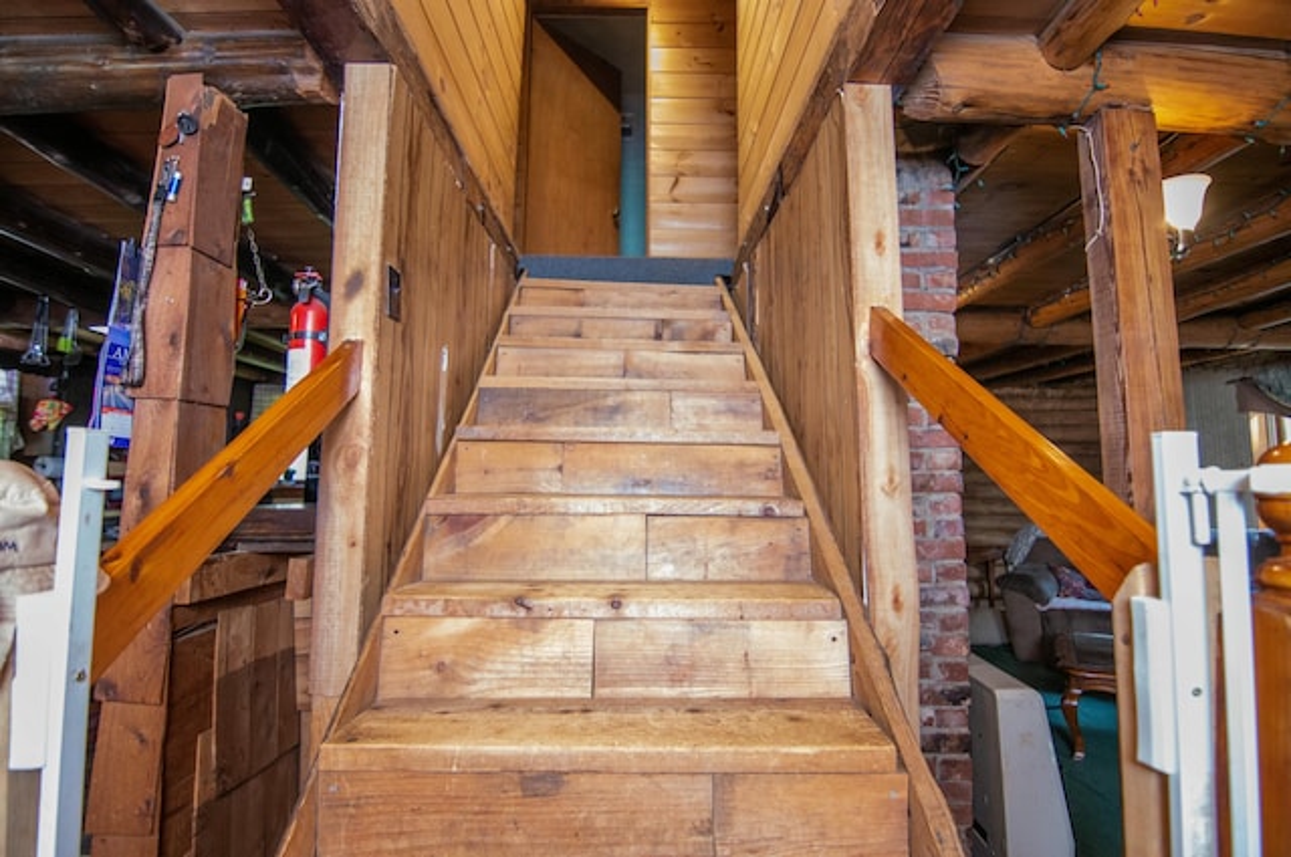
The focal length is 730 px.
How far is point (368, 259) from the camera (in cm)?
149.1
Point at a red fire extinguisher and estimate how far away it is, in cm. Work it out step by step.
Location: (305, 353)
Edge pixels: (307, 267), (307, 497)
Size in pixels = 497 - 267 = 230 px
Physical size ≈ 54.5 cm
Distance from the camera = focal length × physical size / size in pixels = 730 × 54.5 / 230 = 173.0 cm
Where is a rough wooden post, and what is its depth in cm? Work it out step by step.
Location: (880, 394)
Edge pixels: (856, 85), (916, 726)
Size in pixels = √((916 - 856)² + (726 - 85)²) = 644 px
Physical size ≈ 130.5 cm
Distance from the camera = focal length × physical size / size in pixels = 730 × 130.5 / 644 = 147.9 cm
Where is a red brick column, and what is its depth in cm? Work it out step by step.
Location: (934, 482)
Edge pixels: (922, 162), (959, 821)
Size in pixels = √((959 - 922)² + (821 - 162)²) = 660 px
Physical size ≈ 175.5 cm
Distance from the camera = focal length × physical size / size in pixels = 730 × 175.5 / 660 = 194.1 cm
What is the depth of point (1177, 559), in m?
0.808
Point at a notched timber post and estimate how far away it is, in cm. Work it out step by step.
Location: (170, 432)
Edge pixels: (122, 849), (200, 75)
Size in pixels = √((200 - 122)² + (849 - 75)²) = 778 px
Physical size ≈ 160.3 cm
Distance from the camera = focal length × physical size / size in pixels = 730 × 160.3 / 778 = 150.4 cm
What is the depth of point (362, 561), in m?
1.439
